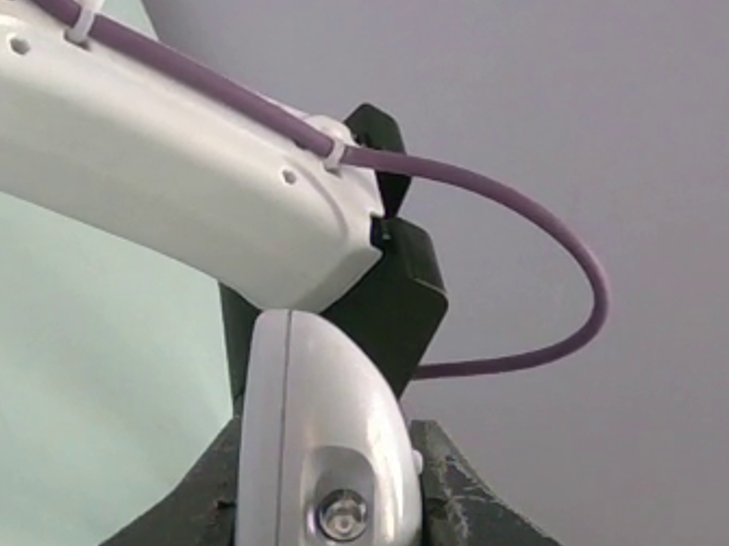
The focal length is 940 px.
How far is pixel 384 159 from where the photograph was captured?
13.09 inches

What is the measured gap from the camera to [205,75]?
0.981 ft

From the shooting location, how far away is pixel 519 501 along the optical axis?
883 millimetres

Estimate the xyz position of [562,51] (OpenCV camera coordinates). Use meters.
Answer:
(0.180, -0.201, 0.868)

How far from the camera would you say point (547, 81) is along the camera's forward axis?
0.873m

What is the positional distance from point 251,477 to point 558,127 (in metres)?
0.815

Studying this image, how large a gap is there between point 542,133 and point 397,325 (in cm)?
58.1

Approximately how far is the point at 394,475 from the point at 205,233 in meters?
0.222

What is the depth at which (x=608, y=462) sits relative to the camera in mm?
857

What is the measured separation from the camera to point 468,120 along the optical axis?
896 mm

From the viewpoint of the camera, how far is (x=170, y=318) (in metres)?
0.733

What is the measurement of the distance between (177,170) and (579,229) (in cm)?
62.9

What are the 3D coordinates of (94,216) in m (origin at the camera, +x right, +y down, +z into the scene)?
(-0.085, -0.018, 0.296)

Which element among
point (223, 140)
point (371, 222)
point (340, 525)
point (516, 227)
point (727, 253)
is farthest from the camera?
point (516, 227)

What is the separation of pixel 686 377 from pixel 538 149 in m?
0.247

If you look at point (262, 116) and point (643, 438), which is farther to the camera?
point (643, 438)

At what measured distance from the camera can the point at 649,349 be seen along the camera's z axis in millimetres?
845

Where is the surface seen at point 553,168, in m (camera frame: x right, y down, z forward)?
(0.174, -0.095, 0.872)

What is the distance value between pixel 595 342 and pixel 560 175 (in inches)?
6.19

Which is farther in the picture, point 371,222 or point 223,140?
point 371,222

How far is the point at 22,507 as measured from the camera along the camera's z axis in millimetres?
497

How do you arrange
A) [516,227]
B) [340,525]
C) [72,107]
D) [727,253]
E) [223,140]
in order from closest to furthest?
[340,525] < [72,107] < [223,140] < [727,253] < [516,227]

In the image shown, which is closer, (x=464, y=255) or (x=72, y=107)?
(x=72, y=107)
